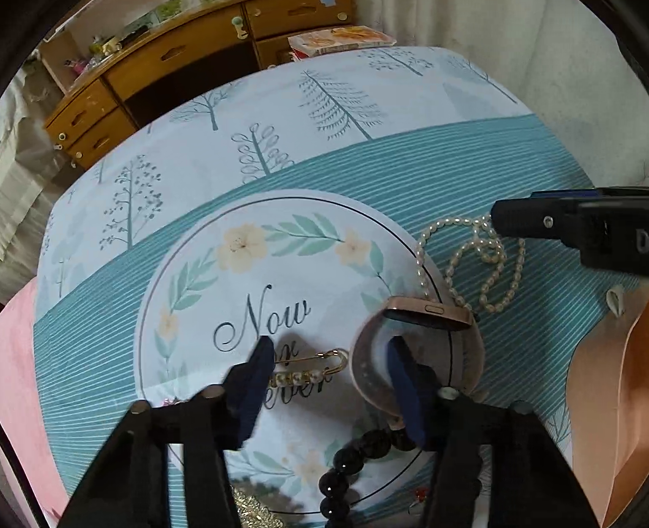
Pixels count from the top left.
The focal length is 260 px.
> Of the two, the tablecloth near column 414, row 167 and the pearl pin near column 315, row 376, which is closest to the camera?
pearl pin
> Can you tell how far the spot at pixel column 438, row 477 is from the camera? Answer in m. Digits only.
0.040
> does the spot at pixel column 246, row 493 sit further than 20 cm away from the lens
nope
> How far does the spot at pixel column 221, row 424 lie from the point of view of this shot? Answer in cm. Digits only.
6.4
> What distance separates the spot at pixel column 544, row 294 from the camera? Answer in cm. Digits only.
12.4
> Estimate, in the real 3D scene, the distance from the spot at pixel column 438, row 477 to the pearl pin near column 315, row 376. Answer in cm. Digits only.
8.9
